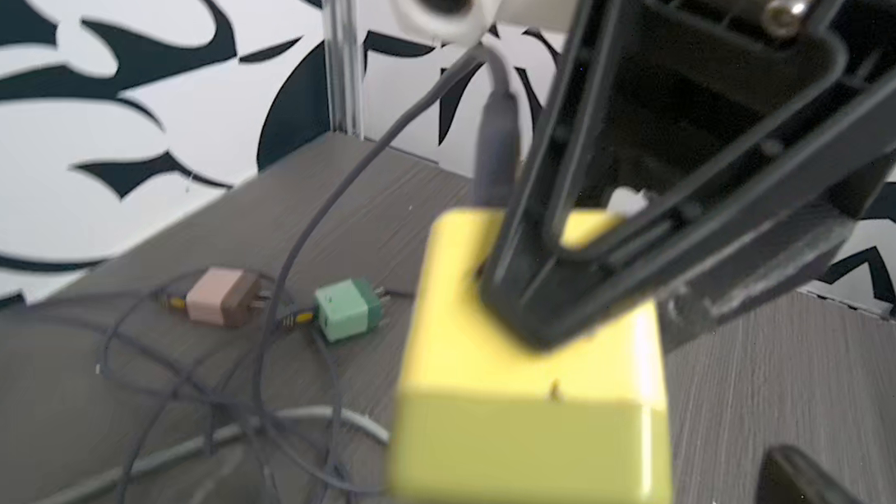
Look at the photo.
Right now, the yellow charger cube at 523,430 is 2.9 cm from the gripper tips.
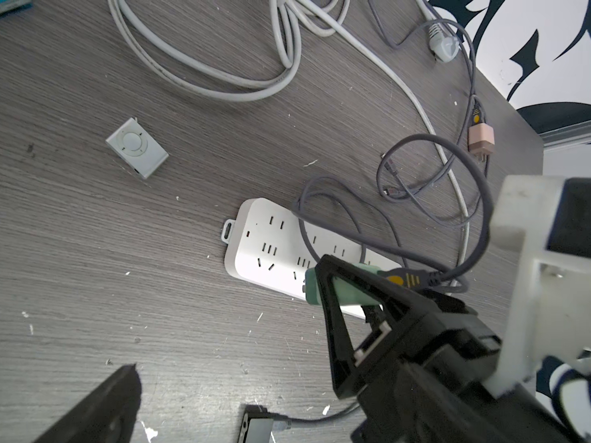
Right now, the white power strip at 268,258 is 15.8 cm from the gripper tips.
